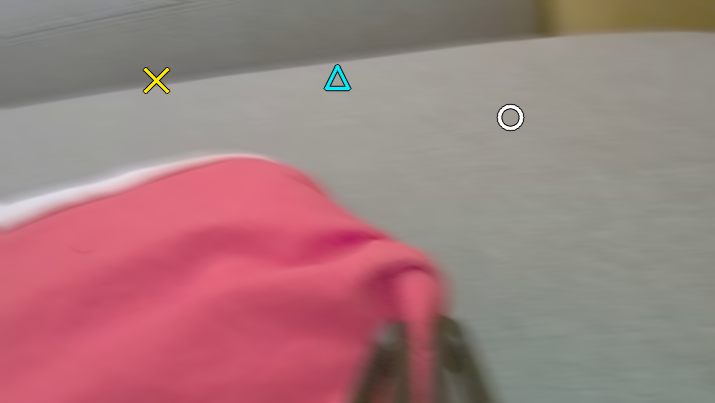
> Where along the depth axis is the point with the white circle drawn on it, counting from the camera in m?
0.264 m
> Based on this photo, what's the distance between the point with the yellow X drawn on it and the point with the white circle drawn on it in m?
0.284 m
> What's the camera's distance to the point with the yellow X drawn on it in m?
0.445 m
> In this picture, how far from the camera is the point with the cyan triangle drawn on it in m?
0.307 m
